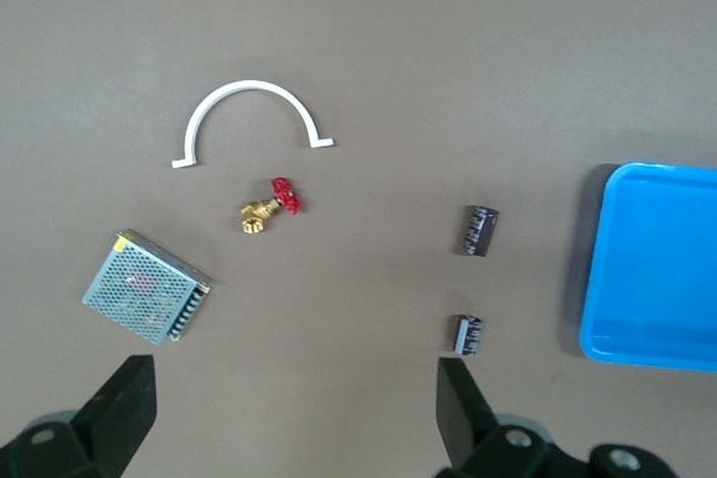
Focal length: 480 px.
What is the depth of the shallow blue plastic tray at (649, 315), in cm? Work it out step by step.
Physical size ≈ 26.4 cm
Opposite edges: (647, 364), (663, 165)
Size in the image = √((663 - 647)² + (364 - 165)²) = 200 px
Distance = focal length · physical size / size in the image = 480 · 26.4 / 200 = 63.4 cm
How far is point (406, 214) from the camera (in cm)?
62.6
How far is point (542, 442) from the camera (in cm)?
10.4
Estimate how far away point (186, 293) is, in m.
0.599
